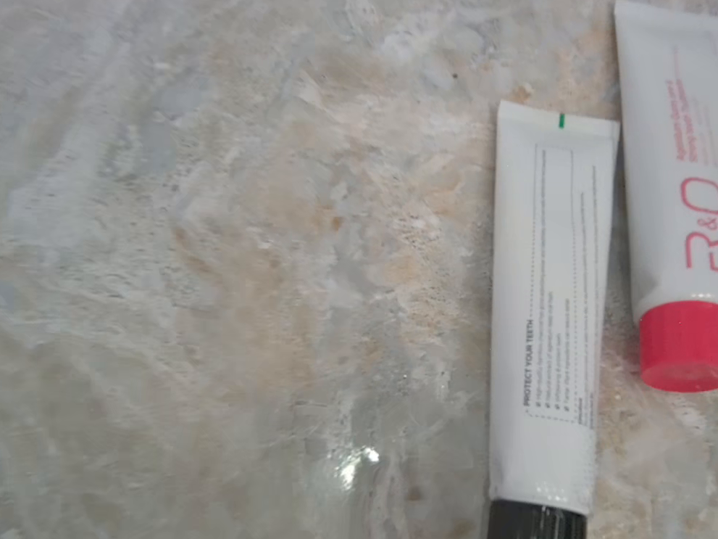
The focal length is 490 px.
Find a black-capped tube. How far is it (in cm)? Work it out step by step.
Position in the image: (552, 313)
Edges: (490, 343), (600, 350)
Apparent size = sqrt((600 - 490)^2 + (350 - 343)^2) = 110 px
Physical size: about 3.5 cm
Distance from the camera = focal length * physical size / apparent size = 490 * 3.5 / 110 = 15.6 cm
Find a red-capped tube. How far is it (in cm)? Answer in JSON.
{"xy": [680, 179], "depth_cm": 16.8}
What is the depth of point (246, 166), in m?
0.171
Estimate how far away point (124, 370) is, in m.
0.150
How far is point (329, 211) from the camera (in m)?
0.169
